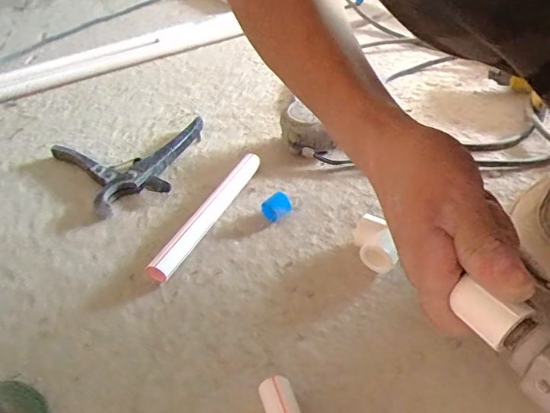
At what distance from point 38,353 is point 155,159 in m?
0.238

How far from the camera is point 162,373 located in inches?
12.11

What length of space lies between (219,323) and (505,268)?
20.5 centimetres

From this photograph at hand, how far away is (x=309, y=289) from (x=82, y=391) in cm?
18.1

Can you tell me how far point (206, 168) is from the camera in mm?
509

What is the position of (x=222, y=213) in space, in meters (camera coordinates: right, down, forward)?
(-0.052, 0.007, 0.435)

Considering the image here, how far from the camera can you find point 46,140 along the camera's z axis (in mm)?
570

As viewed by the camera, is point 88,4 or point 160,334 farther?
point 88,4

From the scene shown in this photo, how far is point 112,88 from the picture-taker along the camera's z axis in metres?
0.703

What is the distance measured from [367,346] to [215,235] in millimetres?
179

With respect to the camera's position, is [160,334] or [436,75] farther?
[436,75]

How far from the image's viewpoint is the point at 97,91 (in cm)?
69.9

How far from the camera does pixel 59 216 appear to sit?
0.453 m

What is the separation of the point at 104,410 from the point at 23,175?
1.081ft

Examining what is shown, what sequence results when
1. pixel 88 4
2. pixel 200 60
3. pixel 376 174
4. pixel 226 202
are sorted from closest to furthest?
pixel 376 174 < pixel 226 202 < pixel 200 60 < pixel 88 4

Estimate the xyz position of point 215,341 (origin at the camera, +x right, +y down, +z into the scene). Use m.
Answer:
(-0.044, 0.100, 0.325)

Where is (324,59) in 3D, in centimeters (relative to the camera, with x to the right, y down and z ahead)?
(3.4, -10.1, 30.1)

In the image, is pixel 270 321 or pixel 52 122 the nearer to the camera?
pixel 270 321

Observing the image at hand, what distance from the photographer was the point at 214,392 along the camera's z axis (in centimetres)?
29.5

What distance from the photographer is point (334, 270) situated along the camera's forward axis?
0.377 meters

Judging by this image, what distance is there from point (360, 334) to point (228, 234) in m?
0.160

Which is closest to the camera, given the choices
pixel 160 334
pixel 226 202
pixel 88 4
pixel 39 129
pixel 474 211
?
pixel 474 211

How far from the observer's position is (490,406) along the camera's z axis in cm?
27.6
